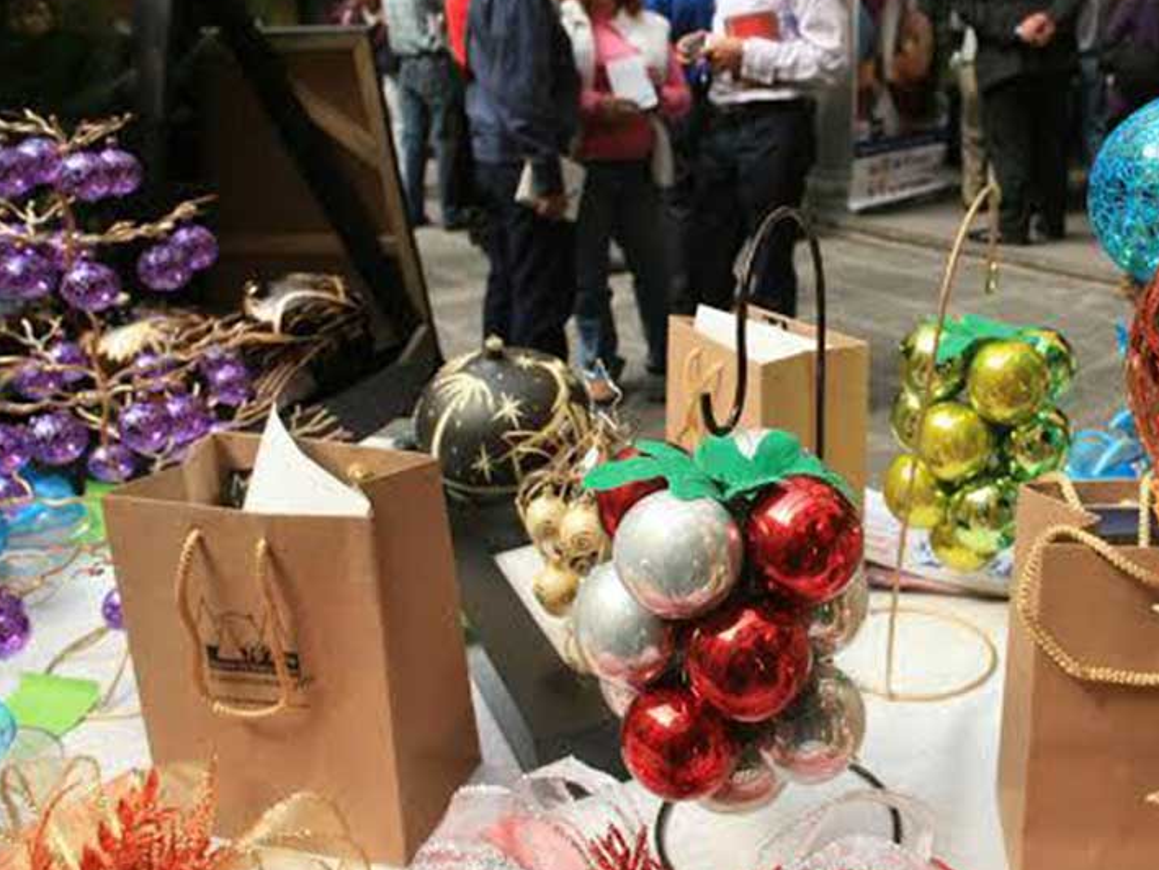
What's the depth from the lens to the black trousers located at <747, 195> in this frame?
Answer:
About 4.43 m from the camera.
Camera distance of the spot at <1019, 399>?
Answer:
1.85 m from the camera.
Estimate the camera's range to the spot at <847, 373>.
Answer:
Approximately 1.89 m.
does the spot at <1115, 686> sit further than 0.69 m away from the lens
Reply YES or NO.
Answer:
YES
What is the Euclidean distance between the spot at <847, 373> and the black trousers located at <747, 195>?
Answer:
Around 2.60 m, point to point.
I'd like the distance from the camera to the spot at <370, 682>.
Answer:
That's 1.48 m.
